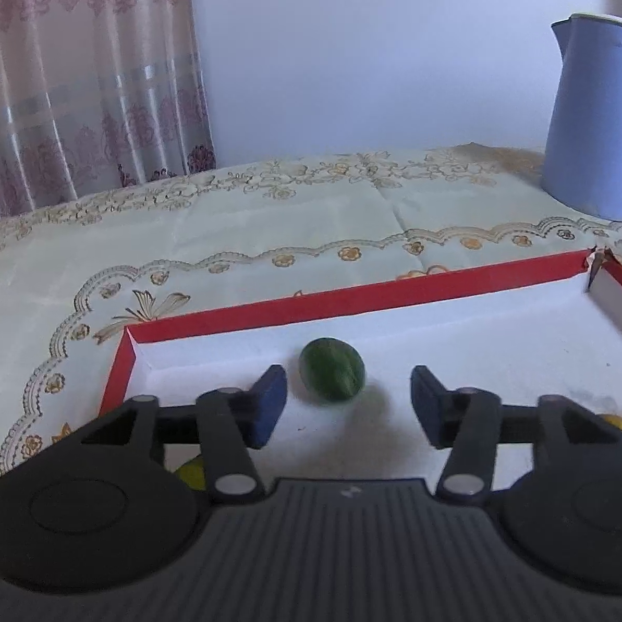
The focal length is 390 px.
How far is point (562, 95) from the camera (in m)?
0.36
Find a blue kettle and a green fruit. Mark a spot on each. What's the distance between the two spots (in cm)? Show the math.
Blue kettle: pixel (606, 158), depth ≈ 33.9 cm
Green fruit: pixel (330, 366), depth ≈ 17.9 cm
Gap across the image ≈ 33.1 cm
Depth gap = 33.9 − 17.9 = 16.0 cm
Straight-line distance = √(gap across the image² + depth gap²) = √(33.1² + 16.0²) = 36.8 cm
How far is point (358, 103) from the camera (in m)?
0.97
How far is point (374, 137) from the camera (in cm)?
101.8
